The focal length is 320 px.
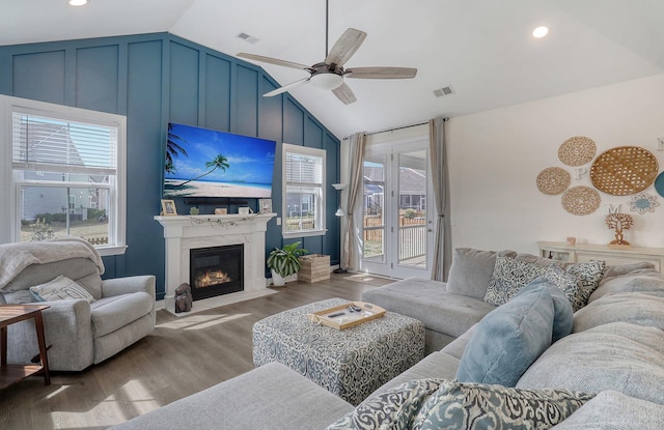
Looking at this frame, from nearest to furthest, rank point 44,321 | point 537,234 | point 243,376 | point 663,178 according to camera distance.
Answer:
point 243,376 < point 44,321 < point 663,178 < point 537,234

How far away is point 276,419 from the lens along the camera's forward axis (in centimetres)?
127

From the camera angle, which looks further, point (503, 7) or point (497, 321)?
point (503, 7)

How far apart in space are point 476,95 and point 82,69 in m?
5.02

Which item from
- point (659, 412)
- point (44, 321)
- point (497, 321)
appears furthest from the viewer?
point (44, 321)

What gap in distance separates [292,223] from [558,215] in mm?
4158

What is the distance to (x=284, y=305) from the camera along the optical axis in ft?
14.4

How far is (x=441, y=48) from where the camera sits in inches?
160

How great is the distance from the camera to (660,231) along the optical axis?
12.0 feet

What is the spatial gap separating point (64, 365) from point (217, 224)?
249 cm

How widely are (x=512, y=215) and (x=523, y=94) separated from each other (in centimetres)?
168

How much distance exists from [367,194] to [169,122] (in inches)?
145

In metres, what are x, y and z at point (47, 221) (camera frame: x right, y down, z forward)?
(-3.13, 0.07, 3.52)

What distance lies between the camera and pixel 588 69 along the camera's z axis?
3.80 metres

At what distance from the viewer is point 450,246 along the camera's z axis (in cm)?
526

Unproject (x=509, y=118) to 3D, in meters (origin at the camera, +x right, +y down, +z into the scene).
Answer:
(2.59, -1.40, 4.65)

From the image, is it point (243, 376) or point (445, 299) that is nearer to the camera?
point (243, 376)

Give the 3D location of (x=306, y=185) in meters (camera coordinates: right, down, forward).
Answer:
(-0.49, -0.56, 6.19)

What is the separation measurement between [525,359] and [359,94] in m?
4.86

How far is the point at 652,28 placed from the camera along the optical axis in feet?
10.0

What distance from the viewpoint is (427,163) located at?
5.54 m

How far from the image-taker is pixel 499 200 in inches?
188

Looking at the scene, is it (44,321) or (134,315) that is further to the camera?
(134,315)
